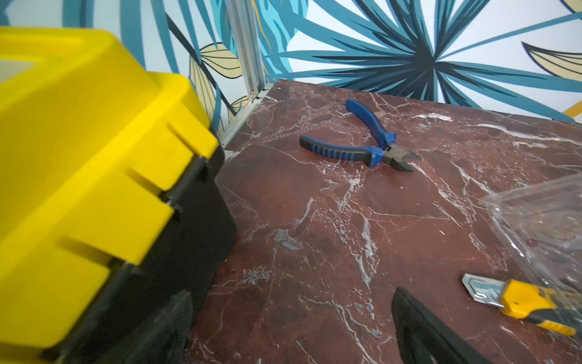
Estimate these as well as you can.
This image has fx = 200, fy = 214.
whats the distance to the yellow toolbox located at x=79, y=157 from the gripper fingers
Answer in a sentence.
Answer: The distance from the fingertips to the yellow toolbox is 9.7 centimeters.
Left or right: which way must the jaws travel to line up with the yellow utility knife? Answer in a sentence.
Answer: To line up with the yellow utility knife, the gripper must shift right.
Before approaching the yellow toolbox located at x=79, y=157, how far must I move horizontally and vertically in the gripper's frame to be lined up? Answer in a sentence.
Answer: The sideways and vertical offset from the gripper's axis to the yellow toolbox located at x=79, y=157 is 7.4 centimeters to the left and 6.3 centimeters up.
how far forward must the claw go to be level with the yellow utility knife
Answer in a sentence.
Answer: Counting only the direction the gripper points, the yellow utility knife is ahead of the jaw tips by 4.1 centimeters.
